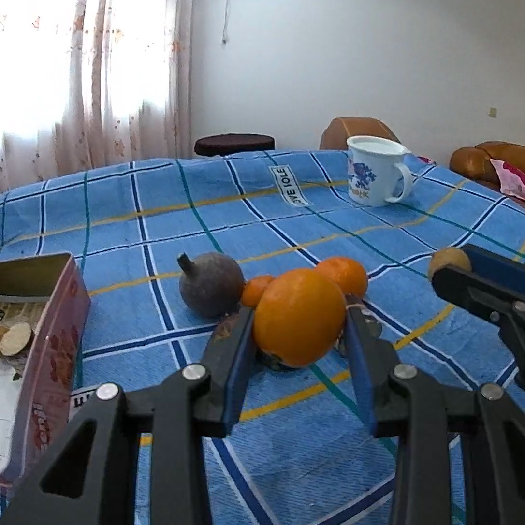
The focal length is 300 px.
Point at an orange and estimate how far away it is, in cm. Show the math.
Pixel: (301, 308)
Opposite edges: (275, 357), (324, 276)
Span in the image = sqrt((324 - 275)^2 + (357 - 276)^2) = 95 px
Real span: about 3.5 cm
Distance = focal length * real span / span in the image = 300 * 3.5 / 95 = 11.1 cm
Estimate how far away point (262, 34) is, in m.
2.041
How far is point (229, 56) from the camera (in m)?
2.123
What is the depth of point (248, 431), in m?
0.135
